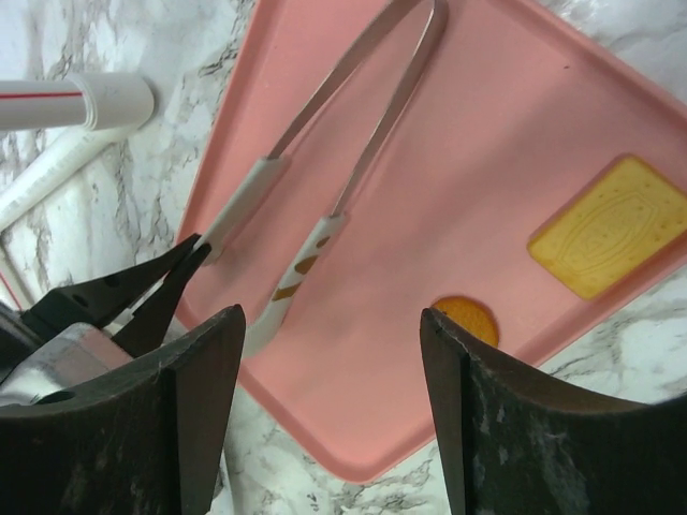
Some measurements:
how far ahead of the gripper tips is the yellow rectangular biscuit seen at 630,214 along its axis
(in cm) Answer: ~3.9 cm
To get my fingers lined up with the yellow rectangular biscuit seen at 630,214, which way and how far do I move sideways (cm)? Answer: right 11.9 cm
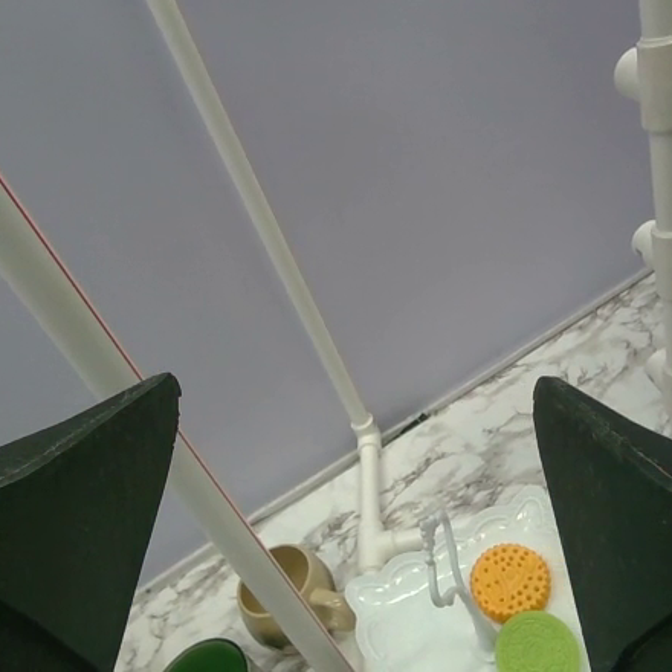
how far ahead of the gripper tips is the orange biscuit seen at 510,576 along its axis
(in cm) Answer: ~2.7 cm
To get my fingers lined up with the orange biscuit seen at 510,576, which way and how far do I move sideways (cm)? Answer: right 8.4 cm
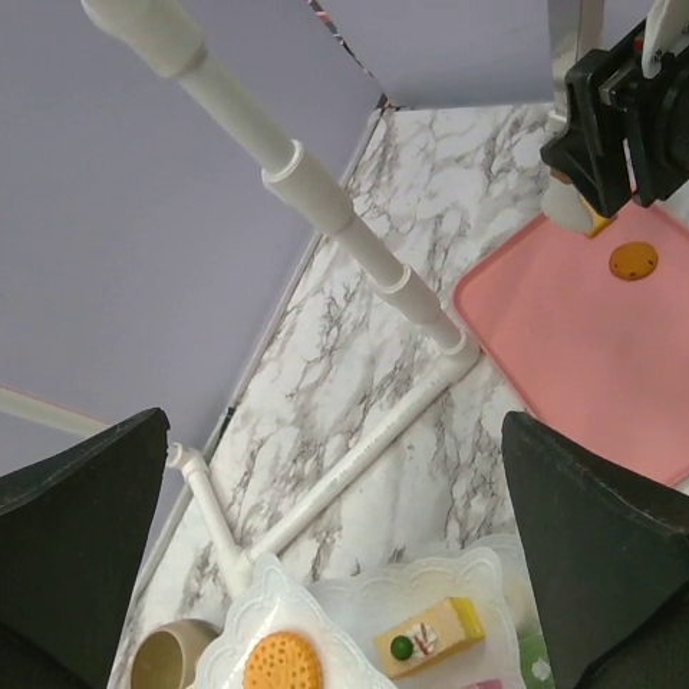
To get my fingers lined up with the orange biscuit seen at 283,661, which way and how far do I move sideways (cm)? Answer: left 3.3 cm
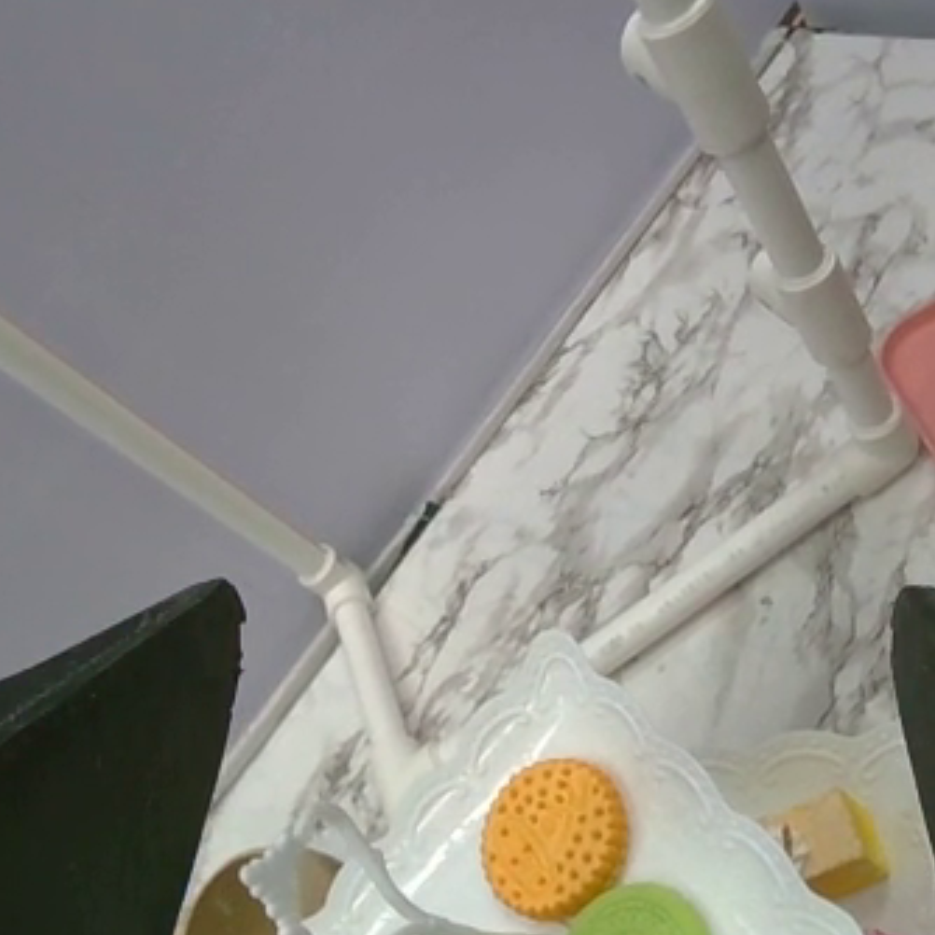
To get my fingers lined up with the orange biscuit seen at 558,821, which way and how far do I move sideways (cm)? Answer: left 1.0 cm
